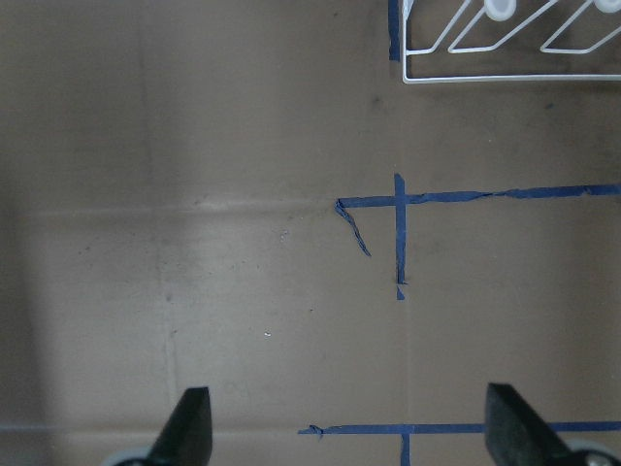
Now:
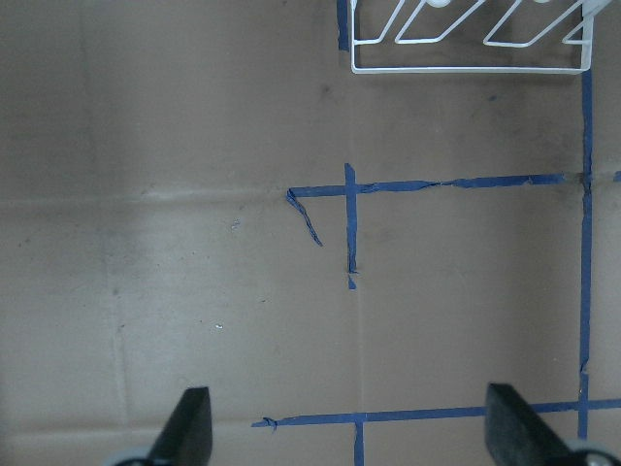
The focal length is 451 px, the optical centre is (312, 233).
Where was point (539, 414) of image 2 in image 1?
[595, 433]
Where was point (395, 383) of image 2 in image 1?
[443, 397]
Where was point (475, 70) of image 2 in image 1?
[531, 78]
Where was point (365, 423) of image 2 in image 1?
[412, 435]
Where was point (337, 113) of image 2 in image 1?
[387, 123]
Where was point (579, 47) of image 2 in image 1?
out of view
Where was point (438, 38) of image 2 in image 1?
[493, 46]
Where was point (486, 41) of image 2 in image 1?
[544, 48]
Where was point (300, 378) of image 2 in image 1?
[347, 387]
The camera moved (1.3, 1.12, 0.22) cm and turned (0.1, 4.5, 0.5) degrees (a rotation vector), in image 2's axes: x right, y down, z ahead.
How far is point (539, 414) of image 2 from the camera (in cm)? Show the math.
In image 1: (595, 433)
Lens distortion: small
Without the rotation = (595, 433) rotated by (-0.1, -4.5, -0.5) degrees = (550, 423)
Parallax in x = 550 - 539 = 11 px
Pixels from centre = 550 - 312 = 238 px
Depth = (focal length × move right - pixels from centre × move ahead) / parallax = (451 × 1.3 - 238 × 0.22) / 11 = (586.3 - 52.36) / 11 = 533.94 / 11 = 48.5 cm
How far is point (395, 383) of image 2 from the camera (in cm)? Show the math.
In image 1: (443, 397)
Lens distortion: small
Without the rotation = (443, 397) rotated by (-0.1, -4.5, -0.5) degrees = (407, 394)
Parallax in x = 407 - 395 = 12 px
Pixels from centre = 407 - 312 = 95 px
Depth = (focal length × move right - pixels from centre × move ahead) / parallax = (451 × 1.3 - 95 × 0.22) / 12 = (586.3 - 20.9) / 12 = 565.4 / 12 = 47.1 cm
